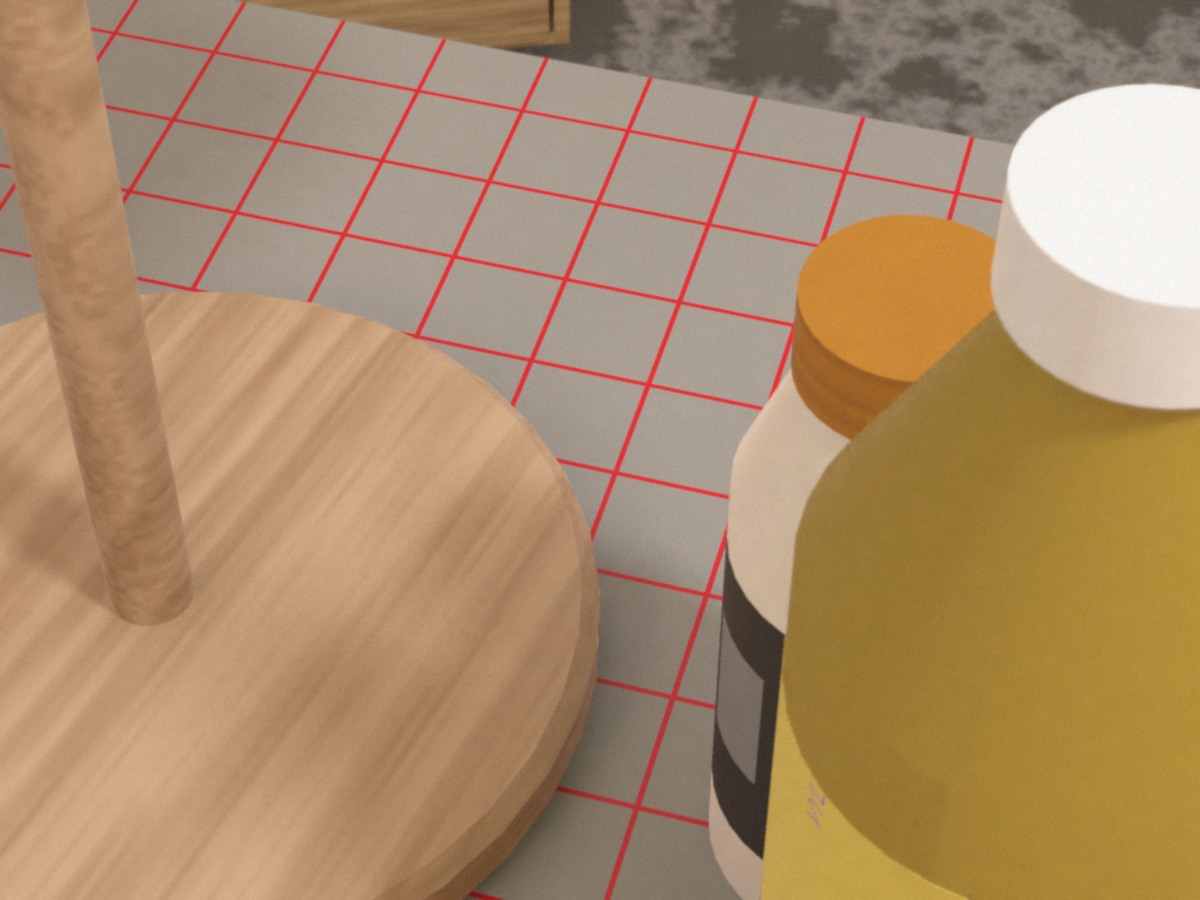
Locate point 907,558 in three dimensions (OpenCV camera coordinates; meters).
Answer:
(0.031, 0.011, 0.251)

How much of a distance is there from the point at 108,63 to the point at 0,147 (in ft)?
0.107

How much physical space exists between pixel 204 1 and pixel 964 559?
339mm

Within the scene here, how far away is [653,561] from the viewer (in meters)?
0.438

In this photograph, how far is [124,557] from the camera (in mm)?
397

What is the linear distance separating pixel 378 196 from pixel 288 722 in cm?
14.0

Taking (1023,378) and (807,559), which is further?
(807,559)

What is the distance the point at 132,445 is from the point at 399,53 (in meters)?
0.176

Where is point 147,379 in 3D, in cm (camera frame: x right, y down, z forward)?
(-6.8, -1.1, 37.3)

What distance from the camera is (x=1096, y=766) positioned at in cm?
24.6

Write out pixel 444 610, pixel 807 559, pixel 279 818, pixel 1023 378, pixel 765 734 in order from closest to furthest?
pixel 1023 378 < pixel 807 559 < pixel 765 734 < pixel 279 818 < pixel 444 610

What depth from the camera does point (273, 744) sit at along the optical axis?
0.394 metres

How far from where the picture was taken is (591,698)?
418 millimetres

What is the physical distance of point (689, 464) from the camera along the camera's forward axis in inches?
17.84

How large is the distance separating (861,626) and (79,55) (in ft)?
0.448

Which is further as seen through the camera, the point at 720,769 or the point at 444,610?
the point at 444,610

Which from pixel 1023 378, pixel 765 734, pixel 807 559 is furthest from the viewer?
pixel 765 734

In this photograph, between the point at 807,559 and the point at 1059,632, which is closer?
the point at 1059,632

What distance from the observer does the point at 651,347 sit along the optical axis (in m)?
0.473

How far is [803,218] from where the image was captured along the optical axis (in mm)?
497

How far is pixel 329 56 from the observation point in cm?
53.0

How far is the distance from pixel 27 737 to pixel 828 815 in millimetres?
167

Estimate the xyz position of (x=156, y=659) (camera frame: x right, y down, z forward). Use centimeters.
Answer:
(-7.2, 3.4, 40.6)
